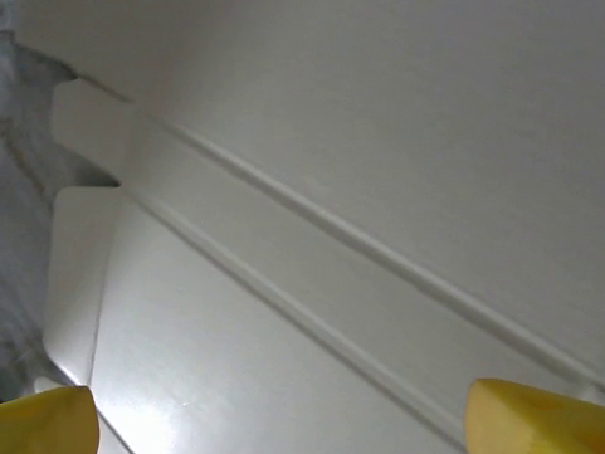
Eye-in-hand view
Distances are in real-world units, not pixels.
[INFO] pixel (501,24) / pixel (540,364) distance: 9.0 cm.
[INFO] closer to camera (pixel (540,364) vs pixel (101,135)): Pixel (540,364).
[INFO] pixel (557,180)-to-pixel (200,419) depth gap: 10.0 cm.
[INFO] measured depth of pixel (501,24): 12.6 cm.
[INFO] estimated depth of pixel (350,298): 16.7 cm.
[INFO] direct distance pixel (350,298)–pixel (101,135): 15.0 cm.
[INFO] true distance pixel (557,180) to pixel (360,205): 5.6 cm.
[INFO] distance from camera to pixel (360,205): 15.9 cm.
